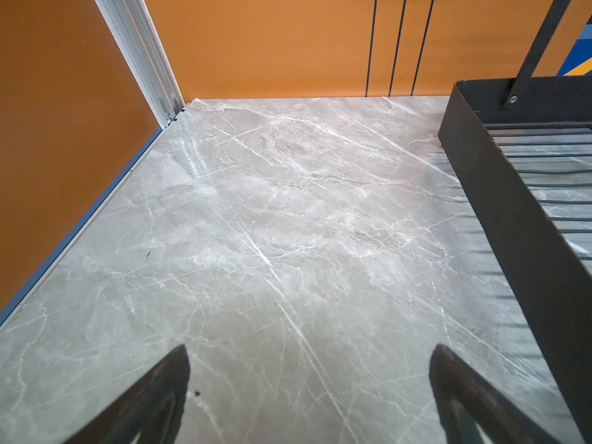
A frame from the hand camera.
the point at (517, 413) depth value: 0.061 metres
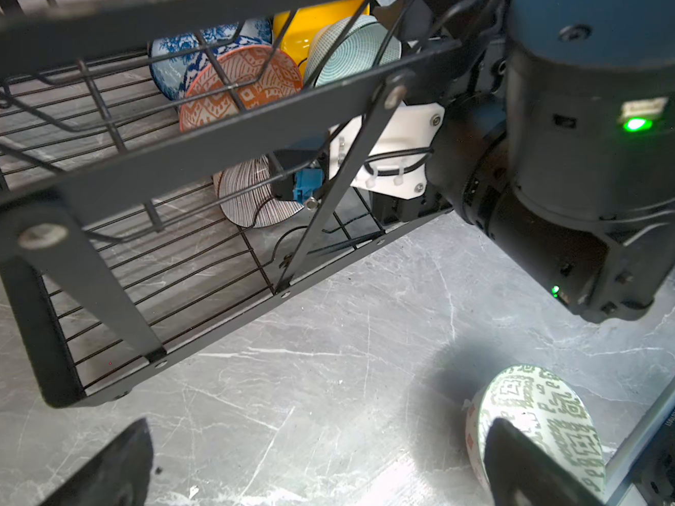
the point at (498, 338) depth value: 0.380 metres
